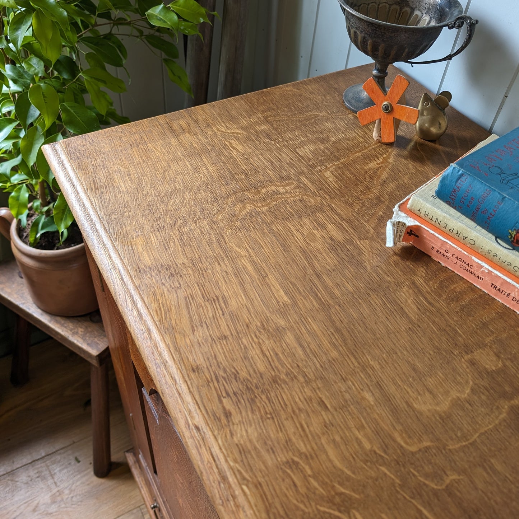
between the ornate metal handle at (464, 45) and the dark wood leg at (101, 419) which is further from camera The dark wood leg, by depth.
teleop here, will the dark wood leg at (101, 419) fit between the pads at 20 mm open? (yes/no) no
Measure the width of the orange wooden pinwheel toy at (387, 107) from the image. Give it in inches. That'd be about 3.2 in.
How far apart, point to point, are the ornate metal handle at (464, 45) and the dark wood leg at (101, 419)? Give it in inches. The distance is about 36.7 in.
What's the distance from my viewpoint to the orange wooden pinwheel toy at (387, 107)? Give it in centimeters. Estimated at 107.8 cm.
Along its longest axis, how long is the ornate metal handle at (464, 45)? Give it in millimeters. Looks like 107 mm.
